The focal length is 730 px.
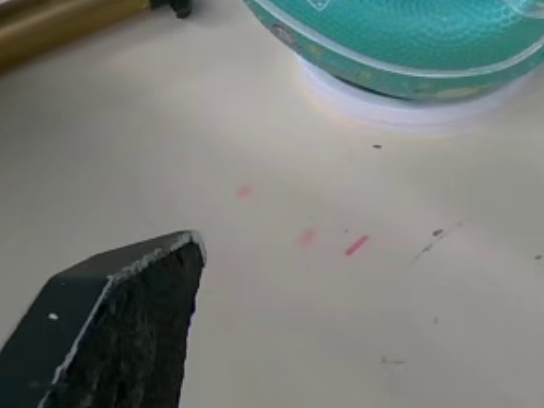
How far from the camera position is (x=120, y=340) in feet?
0.249

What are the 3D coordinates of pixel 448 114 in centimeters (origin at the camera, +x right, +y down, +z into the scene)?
(7.5, -3.8, 30.1)

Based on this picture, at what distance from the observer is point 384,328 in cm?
25.3

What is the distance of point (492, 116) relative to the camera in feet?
0.997

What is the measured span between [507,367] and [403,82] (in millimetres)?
108

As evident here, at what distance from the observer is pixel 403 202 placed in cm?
28.5

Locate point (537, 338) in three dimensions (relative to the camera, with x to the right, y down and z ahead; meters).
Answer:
(0.092, 0.046, 0.239)

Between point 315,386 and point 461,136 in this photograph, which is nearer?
point 315,386

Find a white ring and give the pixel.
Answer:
[418,114]

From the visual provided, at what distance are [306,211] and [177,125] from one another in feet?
0.250

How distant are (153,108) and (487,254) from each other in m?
0.163

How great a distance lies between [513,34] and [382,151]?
0.285 ft

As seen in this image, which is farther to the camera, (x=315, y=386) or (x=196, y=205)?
(x=196, y=205)

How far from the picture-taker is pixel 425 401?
9.22 inches

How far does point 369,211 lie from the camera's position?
28.5 centimetres

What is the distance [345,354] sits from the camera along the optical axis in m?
0.249

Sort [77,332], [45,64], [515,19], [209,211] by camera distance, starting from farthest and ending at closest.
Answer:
1. [45,64]
2. [209,211]
3. [515,19]
4. [77,332]

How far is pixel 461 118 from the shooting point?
304mm
